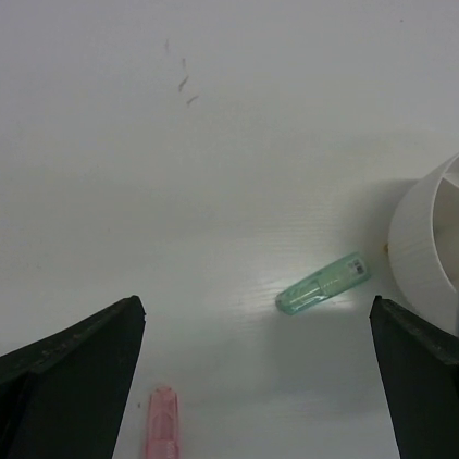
[INFO] lateral correction for the pink marker at <162, 447>: Left by 8 cm
[INFO] the green marker at <322, 284> forward separation from the gripper tips along the gripper's axis: 13 cm
[INFO] required lateral move for the green marker at <322, 284>: Right
